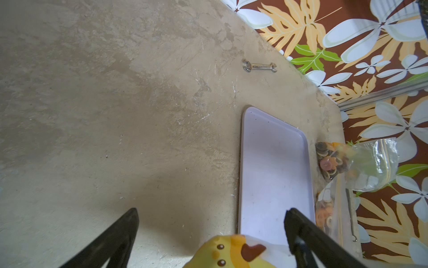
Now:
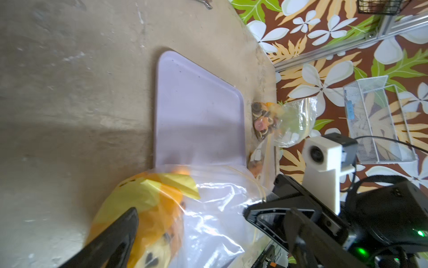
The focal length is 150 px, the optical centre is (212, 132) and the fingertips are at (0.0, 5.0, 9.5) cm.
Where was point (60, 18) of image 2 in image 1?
[202, 98]
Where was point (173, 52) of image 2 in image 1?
[252, 107]
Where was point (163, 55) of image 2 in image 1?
[246, 110]
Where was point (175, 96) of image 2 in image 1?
[253, 137]
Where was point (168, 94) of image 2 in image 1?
[248, 135]
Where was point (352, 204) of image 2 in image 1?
out of view
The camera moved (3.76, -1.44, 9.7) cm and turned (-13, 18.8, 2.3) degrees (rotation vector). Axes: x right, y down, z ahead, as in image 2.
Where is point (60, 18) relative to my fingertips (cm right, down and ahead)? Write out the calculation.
Same point in image 1: (202, 98)
Lens distortion: small
Corrected for the turn = (202, 98) rotated by (13, -18.8, -2.3) degrees = (144, 56)
Shift in x = 144 - 60 = 84 px
Pixels from centre = 144 - 212 = -68 px
Depth = (focal length * move right - pixels from centre * move ahead) / shift = (150 * 3.76 - (-68) * 9.7) / 84 = (564 - (-659.6)) / 84 = 1223.6 / 84 = 14.6 cm
Right of the camera ≈ -14.9 cm
Down from the camera ≈ -10.4 cm
Offset = (right, down, depth) - fingertips = (-14.9, -10.4, 14.6) - (0.0, 5.0, 9.5) = (-14.9, -15.4, 5.1) cm
Between the fingers? no
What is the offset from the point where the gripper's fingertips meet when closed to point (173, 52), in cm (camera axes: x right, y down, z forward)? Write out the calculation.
Same point in image 1: (252, 107)
Lens distortion: small
Corrected for the turn = (252, 107) rotated by (13, -18.8, -2.3) degrees = (201, 70)
Shift in x = 201 - 173 = 28 px
Pixels from centre = 201 - 212 = -11 px
Depth = (focal length * move right - pixels from centre * move ahead) / shift = (150 * 3.76 - (-11) * 9.7) / 28 = (564 - (-106.7)) / 28 = 670.7 / 28 = 24.0 cm
Right of the camera ≈ -6.4 cm
Down from the camera ≈ -11.9 cm
Offset = (right, down, depth) - fingertips = (-6.4, -11.9, 24.0) - (0.0, 5.0, 9.5) = (-6.4, -16.9, 14.5) cm
Between the fingers? no
